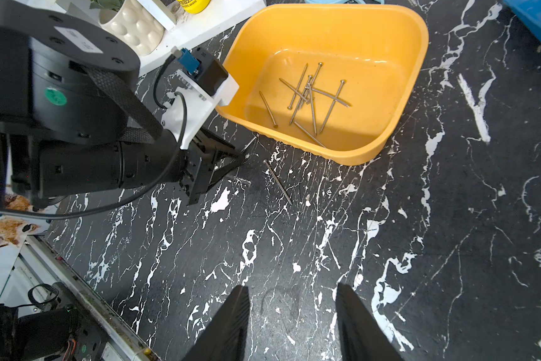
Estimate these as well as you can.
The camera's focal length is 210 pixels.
gripper has to go left to reach the shallow yellow-orange plastic tub at (367, 41)? Answer: no
how far do the fingers have to go forward to get to the shallow yellow-orange plastic tub at (367, 41)
Round it. Answer: 24cm in the pointing direction.
What's the vertical misalignment between the gripper heading and the shallow yellow-orange plastic tub at (367, 41), seen in the wrist cam? Round it. Answer: 11cm up in the wrist view.
